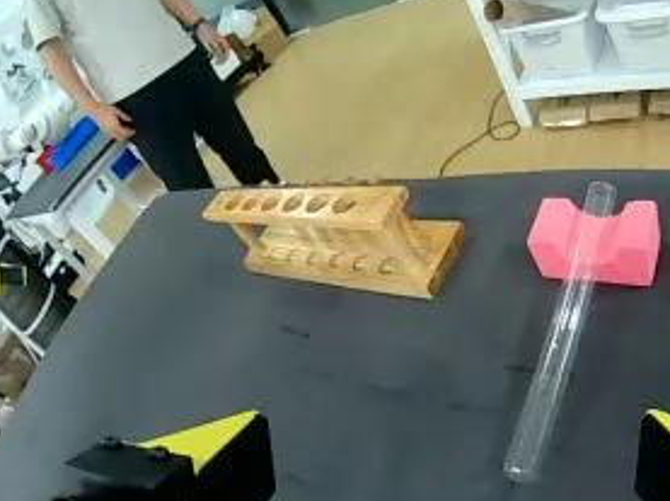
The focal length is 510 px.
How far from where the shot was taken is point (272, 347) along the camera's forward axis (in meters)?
0.449

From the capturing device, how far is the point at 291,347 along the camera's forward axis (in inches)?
17.15

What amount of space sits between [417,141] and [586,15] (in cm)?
89.5

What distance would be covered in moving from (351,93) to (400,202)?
2.548 m

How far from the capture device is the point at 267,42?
4020 mm

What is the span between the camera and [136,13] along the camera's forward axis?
1296 mm

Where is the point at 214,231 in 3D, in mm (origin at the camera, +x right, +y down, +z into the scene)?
(-162, -24, 667)

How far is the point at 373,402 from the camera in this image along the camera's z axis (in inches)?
13.80

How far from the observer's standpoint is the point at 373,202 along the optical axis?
0.354 metres

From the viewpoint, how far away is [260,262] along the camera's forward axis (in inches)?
20.84

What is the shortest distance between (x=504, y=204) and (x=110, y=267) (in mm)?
660

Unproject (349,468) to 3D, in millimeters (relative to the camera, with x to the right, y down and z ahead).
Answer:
(4, 146, 325)

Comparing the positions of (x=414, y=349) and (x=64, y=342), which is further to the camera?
(x=64, y=342)

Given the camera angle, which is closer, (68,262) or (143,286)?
(143,286)

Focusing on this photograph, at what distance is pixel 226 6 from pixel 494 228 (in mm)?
4974

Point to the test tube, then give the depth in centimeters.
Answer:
[557, 340], 27.6 centimeters

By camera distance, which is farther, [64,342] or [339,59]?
[339,59]

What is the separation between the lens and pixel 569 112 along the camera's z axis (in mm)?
1590
